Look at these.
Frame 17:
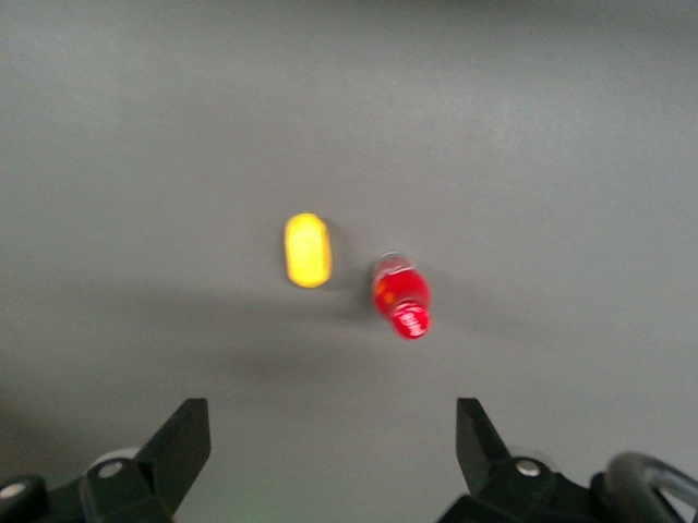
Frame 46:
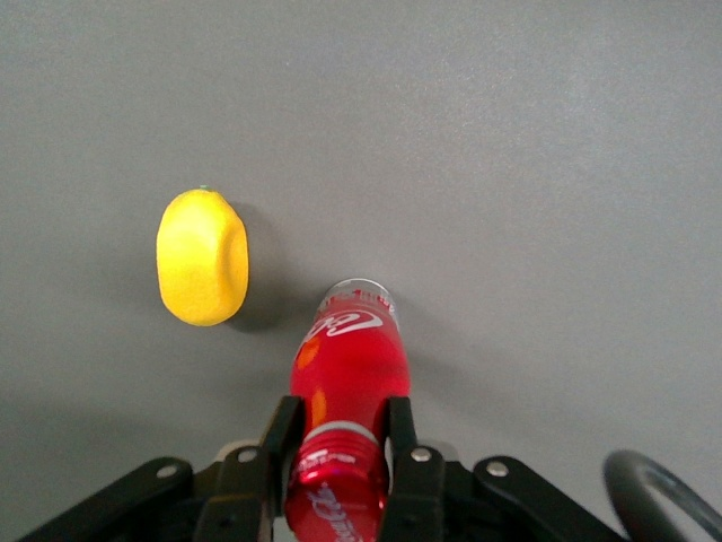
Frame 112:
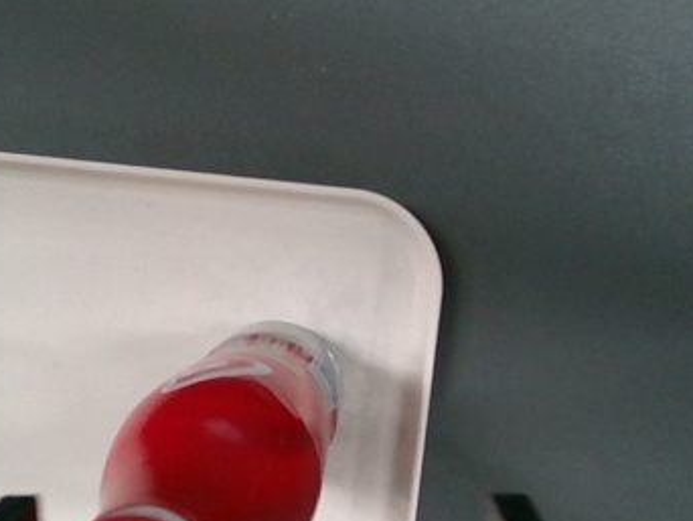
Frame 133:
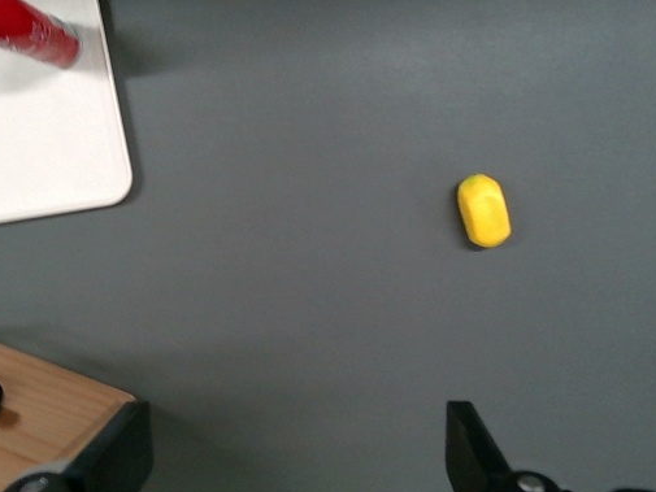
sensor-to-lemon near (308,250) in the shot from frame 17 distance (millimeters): 430
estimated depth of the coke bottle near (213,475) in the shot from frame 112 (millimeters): 163
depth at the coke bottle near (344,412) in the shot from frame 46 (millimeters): 124
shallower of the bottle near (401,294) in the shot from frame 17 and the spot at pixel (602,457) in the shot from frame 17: bottle near (401,294) in the shot from frame 17
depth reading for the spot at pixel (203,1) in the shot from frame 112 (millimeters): 287
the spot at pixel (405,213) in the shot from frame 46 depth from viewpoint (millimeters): 267
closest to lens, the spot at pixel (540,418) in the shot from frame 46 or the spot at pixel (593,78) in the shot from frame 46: spot at pixel (593,78) in the shot from frame 46
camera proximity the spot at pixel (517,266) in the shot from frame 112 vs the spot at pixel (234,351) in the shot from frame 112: spot at pixel (234,351) in the shot from frame 112
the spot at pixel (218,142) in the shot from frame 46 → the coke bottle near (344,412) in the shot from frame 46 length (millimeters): 199
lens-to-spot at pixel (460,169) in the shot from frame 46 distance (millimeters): 261
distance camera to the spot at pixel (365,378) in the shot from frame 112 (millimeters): 287
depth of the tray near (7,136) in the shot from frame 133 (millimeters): 562
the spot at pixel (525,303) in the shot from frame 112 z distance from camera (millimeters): 288
